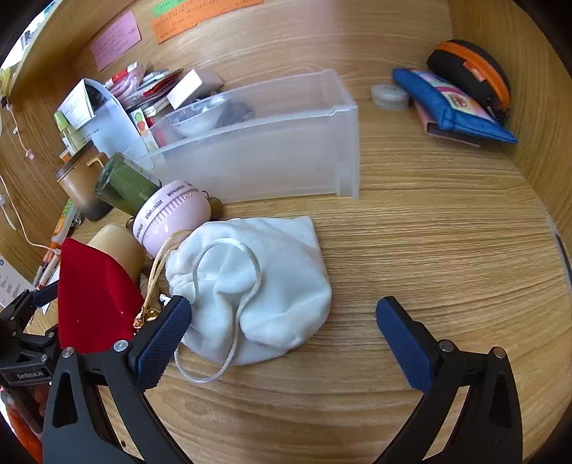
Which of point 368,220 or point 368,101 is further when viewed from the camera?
point 368,101

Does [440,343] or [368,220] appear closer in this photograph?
[440,343]

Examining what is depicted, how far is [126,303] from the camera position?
0.343ft

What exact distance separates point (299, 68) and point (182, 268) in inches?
14.30

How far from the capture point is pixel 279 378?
101 millimetres

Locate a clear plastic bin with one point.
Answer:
[286,150]

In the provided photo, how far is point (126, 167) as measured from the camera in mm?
129

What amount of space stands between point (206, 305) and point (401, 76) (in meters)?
0.38

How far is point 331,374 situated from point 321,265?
0.06 meters

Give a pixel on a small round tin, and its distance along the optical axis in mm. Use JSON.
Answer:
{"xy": [390, 95], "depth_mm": 258}

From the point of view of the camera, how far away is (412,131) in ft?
0.73

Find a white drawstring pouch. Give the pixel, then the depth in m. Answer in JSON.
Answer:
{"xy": [257, 286], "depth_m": 0.098}

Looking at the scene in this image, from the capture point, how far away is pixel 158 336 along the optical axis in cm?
6.9

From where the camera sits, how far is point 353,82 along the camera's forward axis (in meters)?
0.30

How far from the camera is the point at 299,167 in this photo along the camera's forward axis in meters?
0.16

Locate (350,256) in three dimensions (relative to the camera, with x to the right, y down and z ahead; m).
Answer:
(0.044, 0.012, 0.140)

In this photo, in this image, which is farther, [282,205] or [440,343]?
[282,205]

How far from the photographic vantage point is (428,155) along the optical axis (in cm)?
18.8

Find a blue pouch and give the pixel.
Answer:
(450, 104)

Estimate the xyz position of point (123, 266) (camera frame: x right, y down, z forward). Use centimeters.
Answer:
(-11.9, 2.2, 13.3)

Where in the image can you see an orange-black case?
(472, 71)

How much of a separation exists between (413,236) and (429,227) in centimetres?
1.7
